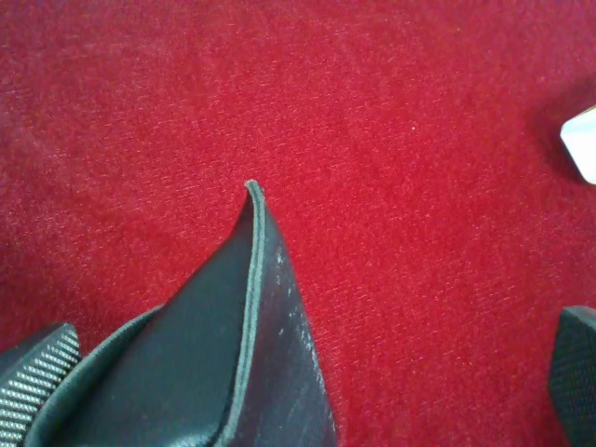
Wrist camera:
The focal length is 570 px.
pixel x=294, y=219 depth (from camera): 28 cm.
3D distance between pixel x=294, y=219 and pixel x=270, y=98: 6 cm.
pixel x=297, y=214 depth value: 28 cm.
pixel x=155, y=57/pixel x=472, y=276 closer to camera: Pixel x=155, y=57.
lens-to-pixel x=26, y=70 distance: 25 cm.
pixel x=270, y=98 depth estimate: 29 cm.
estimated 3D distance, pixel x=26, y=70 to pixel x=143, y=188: 7 cm.
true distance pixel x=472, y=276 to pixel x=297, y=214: 11 cm.
